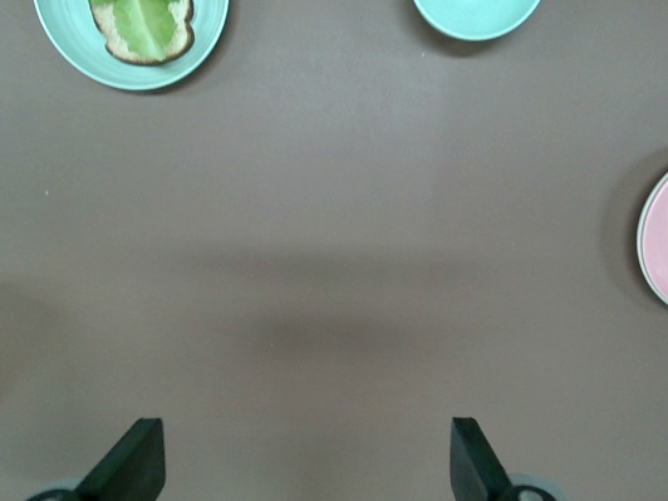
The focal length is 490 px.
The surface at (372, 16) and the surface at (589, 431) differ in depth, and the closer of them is the surface at (372, 16).
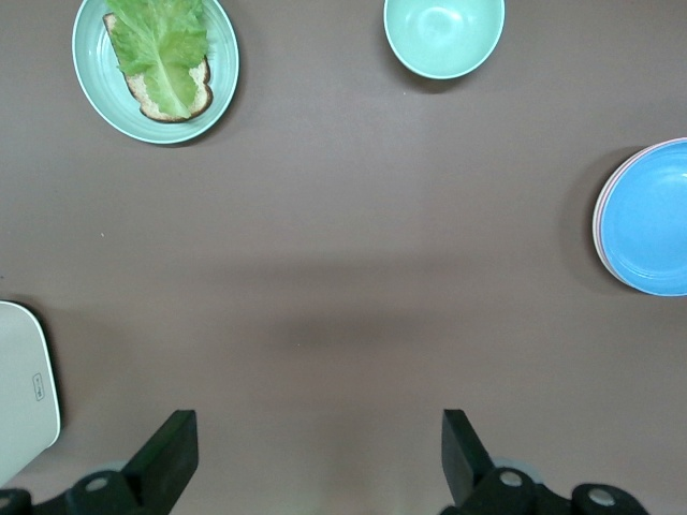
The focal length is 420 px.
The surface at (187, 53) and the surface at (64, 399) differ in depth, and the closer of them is the surface at (187, 53).
